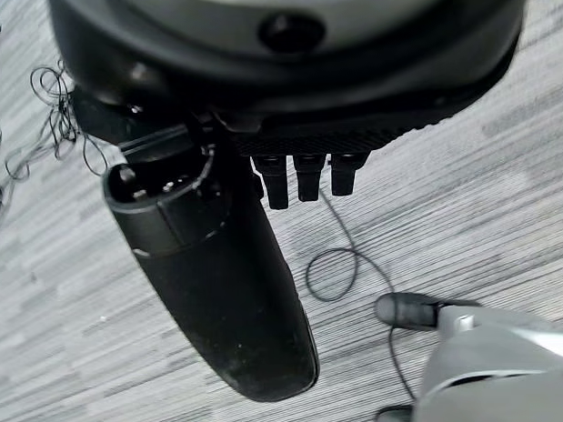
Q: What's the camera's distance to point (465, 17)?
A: 0.043 m from the camera.
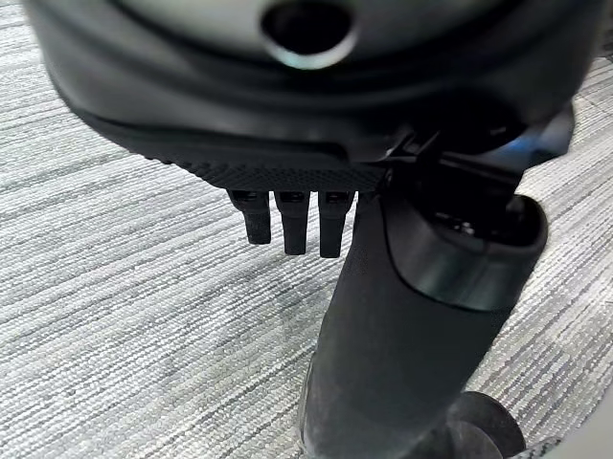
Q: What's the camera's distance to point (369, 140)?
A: 0.058 m from the camera.
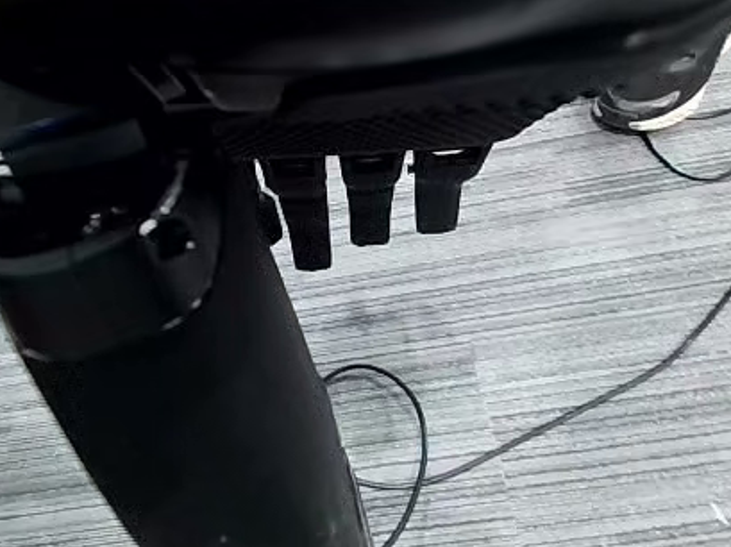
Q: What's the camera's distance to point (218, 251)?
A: 0.064 m from the camera.
